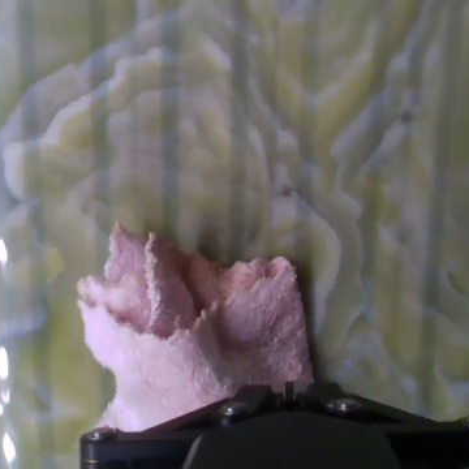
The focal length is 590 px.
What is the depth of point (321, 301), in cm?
36.0
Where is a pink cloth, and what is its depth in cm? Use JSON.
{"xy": [194, 323], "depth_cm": 29.4}
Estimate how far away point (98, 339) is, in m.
0.32
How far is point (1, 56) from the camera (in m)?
0.33
